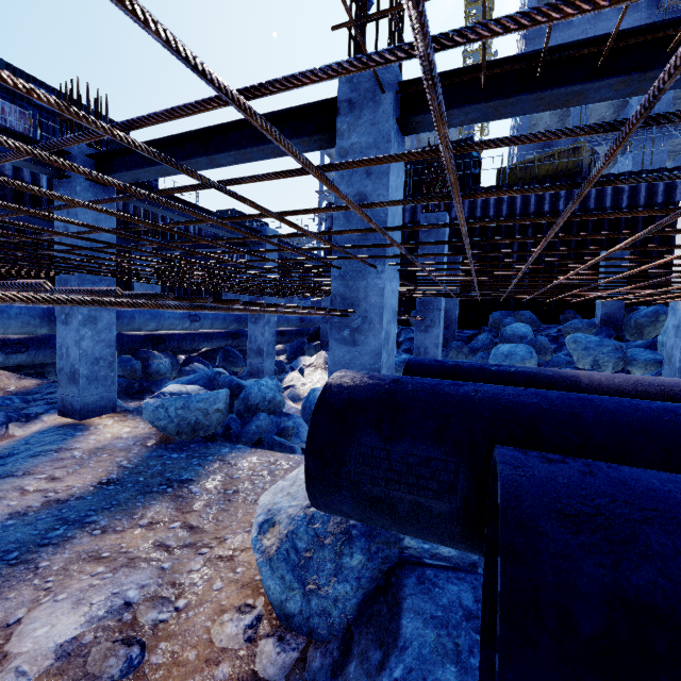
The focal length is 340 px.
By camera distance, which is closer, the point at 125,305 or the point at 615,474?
the point at 615,474

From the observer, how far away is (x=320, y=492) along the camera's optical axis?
4.65 feet

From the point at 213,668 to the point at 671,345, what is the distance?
8900mm

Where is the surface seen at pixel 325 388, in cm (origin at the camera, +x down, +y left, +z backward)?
(22, 7, -153)

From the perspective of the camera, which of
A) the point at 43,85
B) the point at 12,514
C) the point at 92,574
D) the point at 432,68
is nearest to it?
the point at 432,68

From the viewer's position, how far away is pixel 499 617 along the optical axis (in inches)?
17.9

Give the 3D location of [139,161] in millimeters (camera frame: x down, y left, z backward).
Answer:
(-2697, 3017, -5121)

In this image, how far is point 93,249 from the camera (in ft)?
10.1

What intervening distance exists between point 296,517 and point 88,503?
240 centimetres

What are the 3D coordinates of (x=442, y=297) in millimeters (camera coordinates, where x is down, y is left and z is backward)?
(-1024, -2415, -8094)

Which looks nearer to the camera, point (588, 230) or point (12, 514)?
point (12, 514)

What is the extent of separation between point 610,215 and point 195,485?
13.2ft

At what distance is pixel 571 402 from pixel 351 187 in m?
3.04

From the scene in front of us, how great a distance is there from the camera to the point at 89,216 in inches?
216

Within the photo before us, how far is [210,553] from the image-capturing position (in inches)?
97.7

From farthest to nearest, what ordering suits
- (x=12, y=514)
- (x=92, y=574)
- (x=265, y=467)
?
(x=265, y=467) > (x=12, y=514) > (x=92, y=574)

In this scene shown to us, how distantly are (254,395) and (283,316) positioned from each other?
30.2 feet

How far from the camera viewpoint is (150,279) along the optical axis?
565cm

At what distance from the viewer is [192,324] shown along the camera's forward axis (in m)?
10.1

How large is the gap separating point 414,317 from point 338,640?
558 centimetres

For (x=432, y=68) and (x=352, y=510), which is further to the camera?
(x=352, y=510)

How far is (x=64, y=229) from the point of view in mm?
5469

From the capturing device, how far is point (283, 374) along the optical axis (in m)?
12.7
